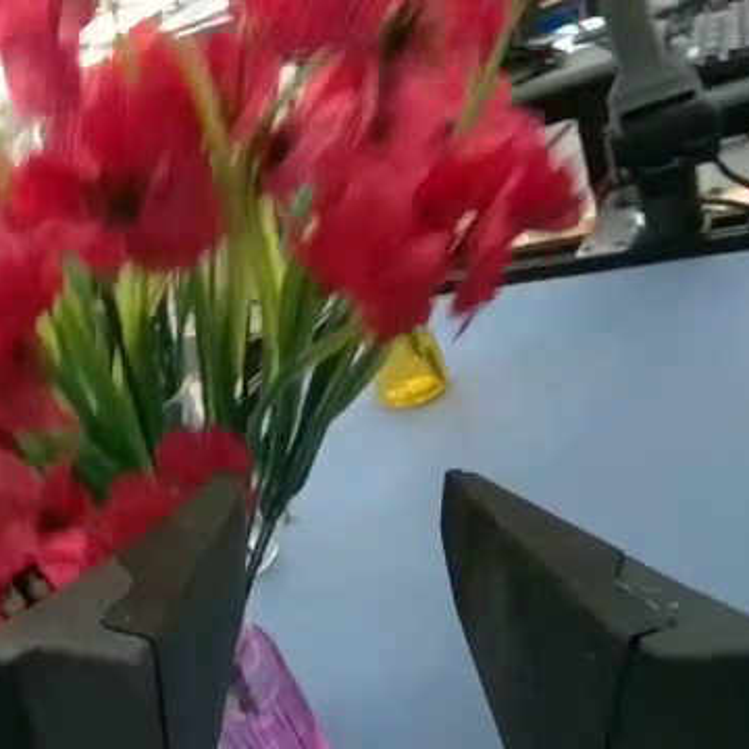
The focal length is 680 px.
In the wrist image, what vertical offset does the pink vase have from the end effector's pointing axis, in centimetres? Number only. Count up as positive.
-18.3
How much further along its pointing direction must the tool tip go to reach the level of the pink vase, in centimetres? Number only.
13.1
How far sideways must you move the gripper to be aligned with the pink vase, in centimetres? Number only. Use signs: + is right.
-1.8
